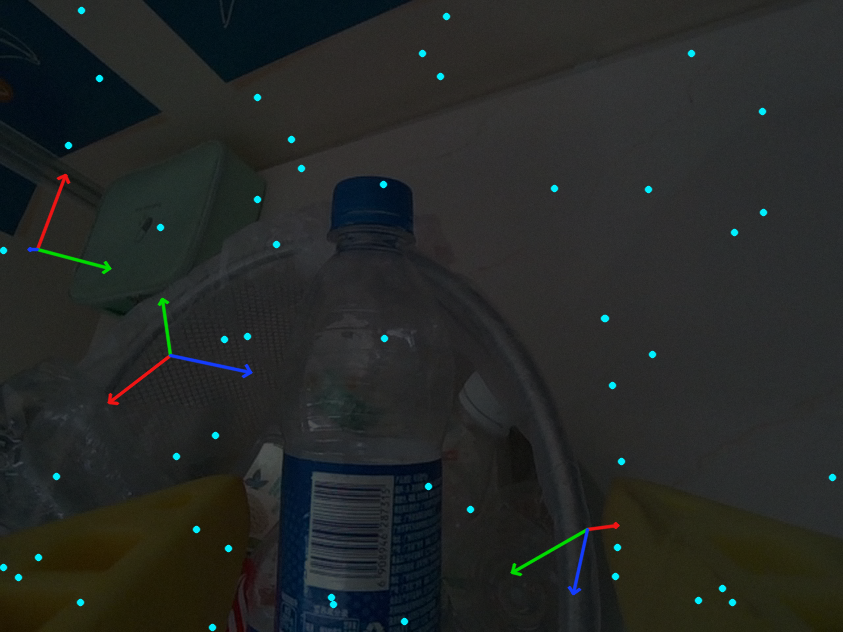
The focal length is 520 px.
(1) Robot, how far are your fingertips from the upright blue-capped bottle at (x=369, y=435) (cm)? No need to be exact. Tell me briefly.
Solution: Something like 7 cm.
